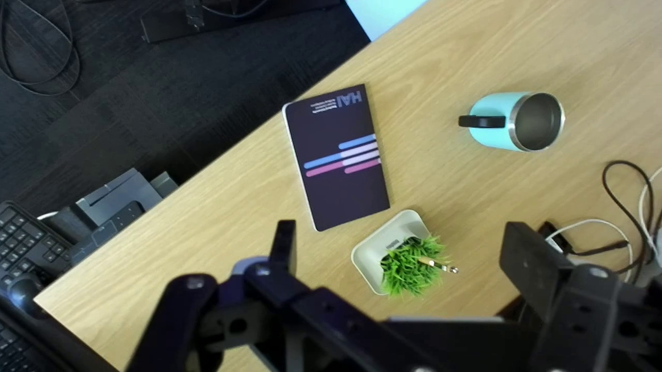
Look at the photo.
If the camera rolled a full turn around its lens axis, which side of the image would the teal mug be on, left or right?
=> right
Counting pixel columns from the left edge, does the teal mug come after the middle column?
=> yes
